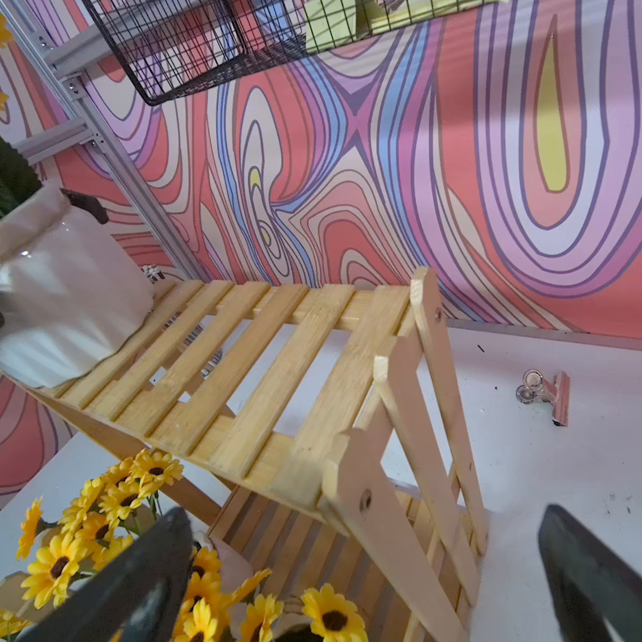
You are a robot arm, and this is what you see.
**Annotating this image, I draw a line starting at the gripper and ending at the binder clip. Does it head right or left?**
right

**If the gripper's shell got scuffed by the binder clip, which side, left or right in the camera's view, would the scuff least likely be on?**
left

